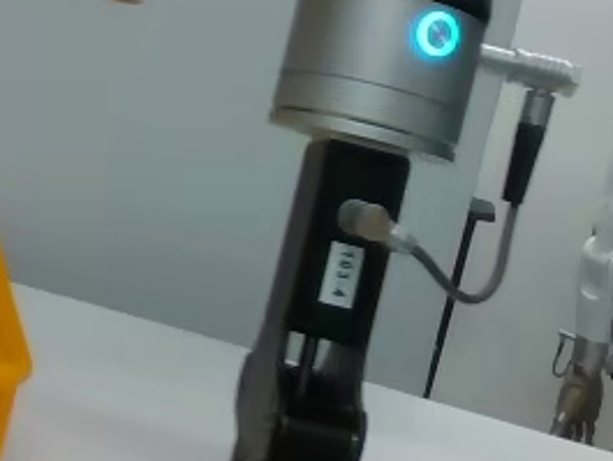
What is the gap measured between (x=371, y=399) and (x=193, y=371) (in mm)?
104

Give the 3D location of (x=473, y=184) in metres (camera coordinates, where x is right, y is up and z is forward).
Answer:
(0.109, 0.031, 0.940)

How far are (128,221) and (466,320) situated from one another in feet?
6.23

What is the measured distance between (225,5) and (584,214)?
1.90 m

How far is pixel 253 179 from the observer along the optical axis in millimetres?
919

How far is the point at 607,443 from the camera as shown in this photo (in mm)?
2487

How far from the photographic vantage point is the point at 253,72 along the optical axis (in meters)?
0.90

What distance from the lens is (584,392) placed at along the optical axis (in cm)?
242.1

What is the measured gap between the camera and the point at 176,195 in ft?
3.00

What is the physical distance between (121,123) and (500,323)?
6.316 ft

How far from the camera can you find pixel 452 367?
277.7 cm

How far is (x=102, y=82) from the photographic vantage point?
0.90 m

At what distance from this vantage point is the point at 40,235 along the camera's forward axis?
0.91 meters

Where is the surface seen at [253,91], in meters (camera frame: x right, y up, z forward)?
(-0.034, 0.089, 0.906)

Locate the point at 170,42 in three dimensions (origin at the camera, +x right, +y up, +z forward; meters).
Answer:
(-0.087, 0.120, 0.893)

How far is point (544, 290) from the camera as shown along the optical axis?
2730 millimetres

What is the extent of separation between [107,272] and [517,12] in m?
0.32
